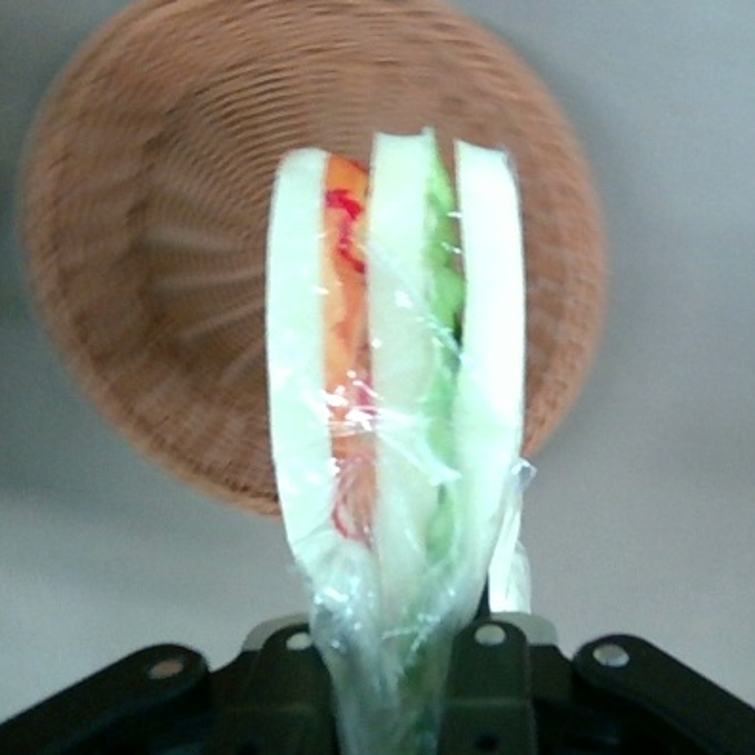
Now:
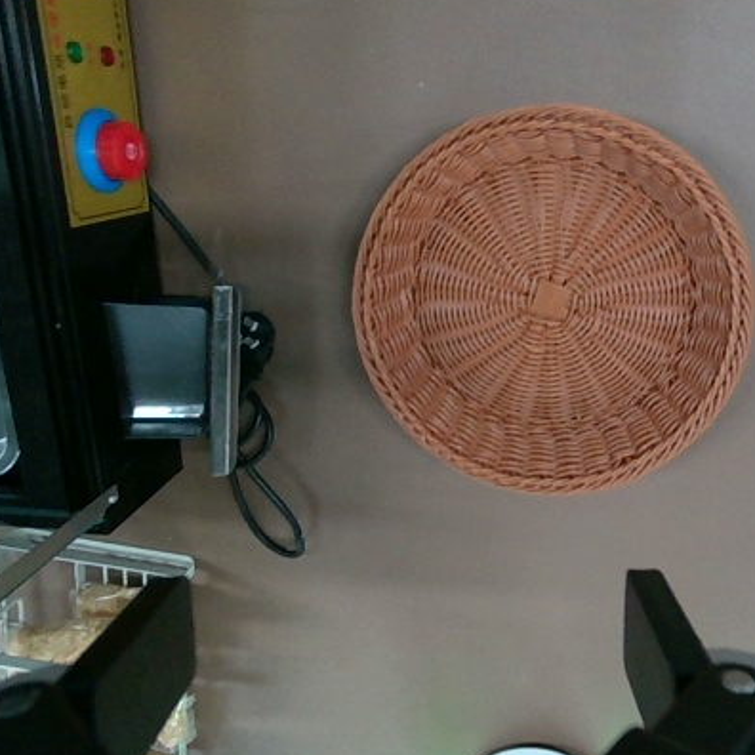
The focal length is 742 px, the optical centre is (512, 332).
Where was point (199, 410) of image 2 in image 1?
out of view
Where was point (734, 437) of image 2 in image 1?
[551, 479]
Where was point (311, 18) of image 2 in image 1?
out of view
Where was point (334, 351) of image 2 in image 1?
[21, 270]
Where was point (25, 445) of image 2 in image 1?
out of view
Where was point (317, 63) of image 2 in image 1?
out of view
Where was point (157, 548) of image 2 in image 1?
out of view
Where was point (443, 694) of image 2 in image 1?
hidden
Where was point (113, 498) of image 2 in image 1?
out of view
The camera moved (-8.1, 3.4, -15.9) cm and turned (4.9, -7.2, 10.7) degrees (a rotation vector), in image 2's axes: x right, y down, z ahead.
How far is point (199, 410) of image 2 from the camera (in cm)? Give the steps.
Match in image 1: out of view, so can't triangulate
Depth ~ 57.6 cm
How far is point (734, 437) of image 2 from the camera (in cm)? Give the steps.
Match in image 1: (551, 479)
Lens distortion: small
Without the rotation = (551, 479) rotated by (-4.9, 7.2, -10.7) degrees = (681, 530)
Shift in y = 530 - 437 = 93 px
Pixels from centre = 530 - 332 = 198 px
Depth = (focal length * move down - pixels from centre * move ahead) / shift = (742 * 3.4 - 198 * (-15.9)) / 93 = (2522.8 - (-3148.2)) / 93 = 5671 / 93 = 61.0 cm
